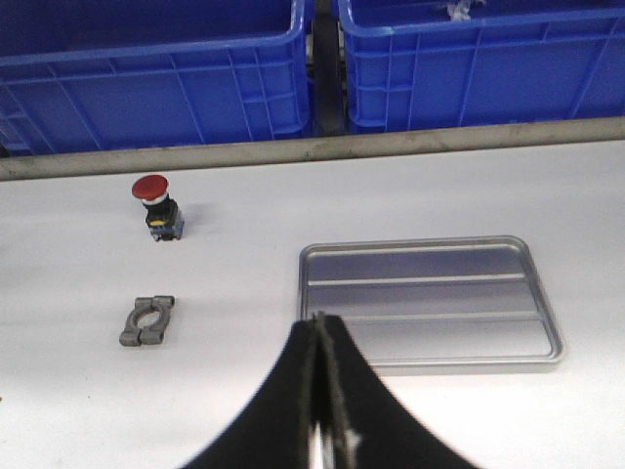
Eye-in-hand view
- Is the tray seen at (430, 304) more distant from the camera than 300 millimeters? (Y/N)
- Y
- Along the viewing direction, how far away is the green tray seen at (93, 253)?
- green tray not visible
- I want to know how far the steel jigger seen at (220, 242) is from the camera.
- no steel jigger visible
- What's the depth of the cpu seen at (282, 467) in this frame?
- not found
